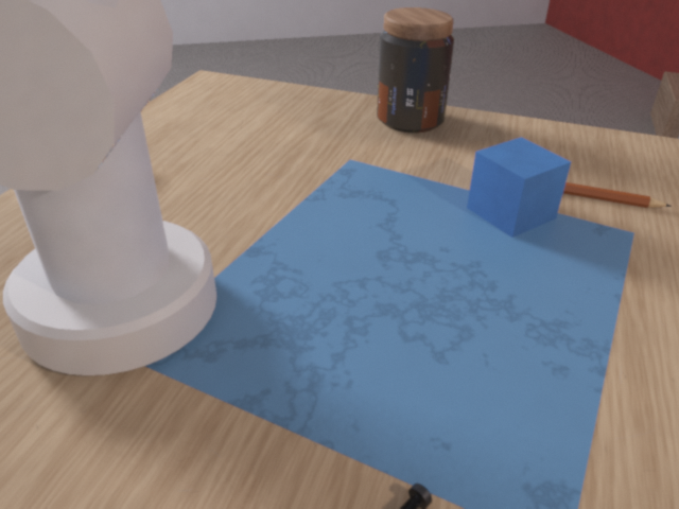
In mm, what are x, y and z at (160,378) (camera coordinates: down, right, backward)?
(70, -101, -340)

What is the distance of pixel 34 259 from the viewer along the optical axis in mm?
371

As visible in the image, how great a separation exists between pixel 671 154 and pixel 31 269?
0.575 meters

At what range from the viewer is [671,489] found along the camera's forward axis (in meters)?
0.281

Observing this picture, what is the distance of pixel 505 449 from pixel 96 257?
238 mm

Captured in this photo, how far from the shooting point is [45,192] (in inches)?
11.64

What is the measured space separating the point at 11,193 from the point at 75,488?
12.15 inches

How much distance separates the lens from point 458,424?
0.312 m

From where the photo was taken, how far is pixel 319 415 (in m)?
0.318

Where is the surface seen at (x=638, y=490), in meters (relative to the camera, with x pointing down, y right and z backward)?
(0.116, 0.146, -0.281)

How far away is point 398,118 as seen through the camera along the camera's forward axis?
0.599m

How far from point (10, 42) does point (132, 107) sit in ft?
0.179

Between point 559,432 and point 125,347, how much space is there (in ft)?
0.786

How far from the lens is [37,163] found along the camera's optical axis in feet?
0.885

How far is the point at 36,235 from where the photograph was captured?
31.8cm

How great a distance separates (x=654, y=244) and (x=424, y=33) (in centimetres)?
27.8

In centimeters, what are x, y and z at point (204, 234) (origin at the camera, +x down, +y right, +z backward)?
(-1.5, -10.3, -45.6)

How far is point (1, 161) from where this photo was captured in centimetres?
27.0
